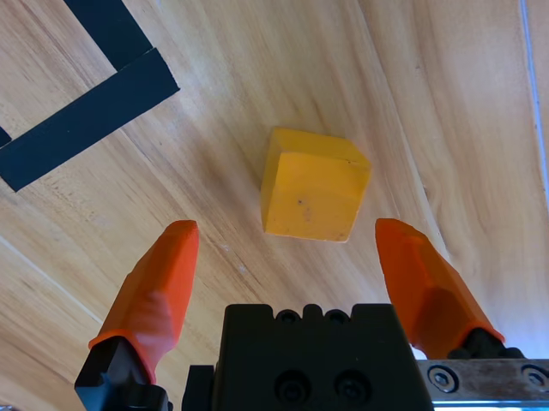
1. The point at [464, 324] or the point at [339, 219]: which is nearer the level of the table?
The point at [339, 219].
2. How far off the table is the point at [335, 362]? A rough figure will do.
12cm.
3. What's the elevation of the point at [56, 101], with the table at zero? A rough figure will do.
0cm.
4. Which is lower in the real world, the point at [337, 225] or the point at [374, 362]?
The point at [337, 225].
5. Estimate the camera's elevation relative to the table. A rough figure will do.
17cm.
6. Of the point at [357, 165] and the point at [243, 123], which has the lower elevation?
The point at [243, 123].
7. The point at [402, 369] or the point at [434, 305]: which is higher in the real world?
The point at [402, 369].
